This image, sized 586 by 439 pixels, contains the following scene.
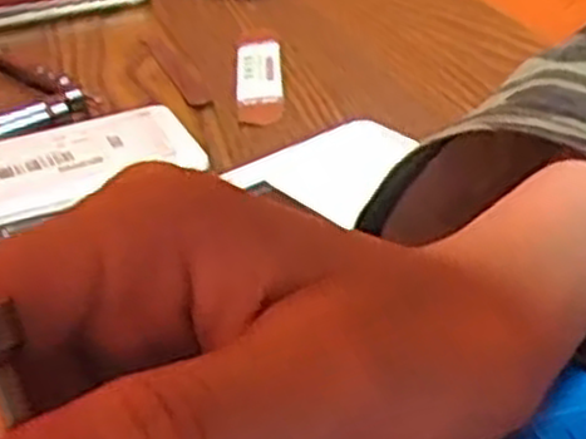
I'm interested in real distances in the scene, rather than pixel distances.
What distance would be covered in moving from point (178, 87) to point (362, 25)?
0.106m

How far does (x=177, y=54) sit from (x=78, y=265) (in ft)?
1.287

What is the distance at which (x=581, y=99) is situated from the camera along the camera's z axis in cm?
25.7

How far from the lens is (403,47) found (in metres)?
0.491

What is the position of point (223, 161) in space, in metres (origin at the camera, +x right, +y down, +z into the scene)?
(-0.027, -0.023, 0.397)

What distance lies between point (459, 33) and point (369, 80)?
0.078 m

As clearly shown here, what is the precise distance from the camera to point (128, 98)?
0.487 m

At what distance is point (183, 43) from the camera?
0.542 meters

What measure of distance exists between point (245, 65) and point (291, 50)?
0.033 m

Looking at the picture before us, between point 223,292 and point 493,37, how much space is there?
14.60 inches

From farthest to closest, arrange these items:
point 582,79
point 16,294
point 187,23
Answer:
point 187,23, point 582,79, point 16,294

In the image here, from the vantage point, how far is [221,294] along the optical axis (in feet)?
0.502

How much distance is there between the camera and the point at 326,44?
1.667 ft

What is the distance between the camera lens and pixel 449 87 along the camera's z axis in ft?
1.460

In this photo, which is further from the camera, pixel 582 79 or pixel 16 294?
pixel 582 79

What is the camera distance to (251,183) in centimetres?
38.0

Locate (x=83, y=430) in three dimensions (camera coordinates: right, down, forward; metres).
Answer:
(-0.027, 0.027, 0.128)

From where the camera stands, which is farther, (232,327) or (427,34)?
(427,34)

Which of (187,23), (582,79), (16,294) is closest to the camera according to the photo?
(16,294)

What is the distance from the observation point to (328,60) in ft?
1.598

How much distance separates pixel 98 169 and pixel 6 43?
24.4 cm

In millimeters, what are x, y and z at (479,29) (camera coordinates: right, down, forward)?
(94, -96, 503)
